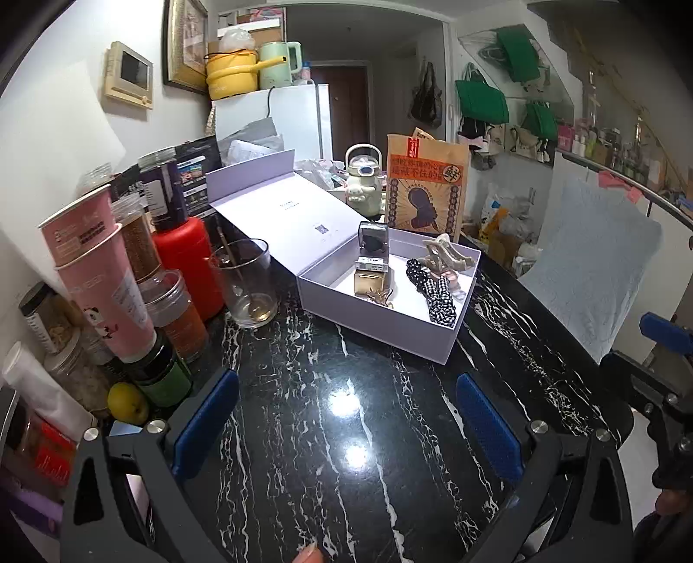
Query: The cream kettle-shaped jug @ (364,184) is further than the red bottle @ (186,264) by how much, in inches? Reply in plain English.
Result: It's 12.1 inches deeper.
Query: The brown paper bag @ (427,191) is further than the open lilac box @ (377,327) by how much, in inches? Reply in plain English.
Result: It's 4.7 inches deeper.
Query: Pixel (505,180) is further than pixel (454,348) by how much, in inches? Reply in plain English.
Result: It's 64.8 inches deeper.
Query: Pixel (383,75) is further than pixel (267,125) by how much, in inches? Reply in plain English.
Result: It's 78.7 inches deeper.
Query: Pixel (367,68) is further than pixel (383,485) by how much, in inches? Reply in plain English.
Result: It's 104.1 inches deeper.
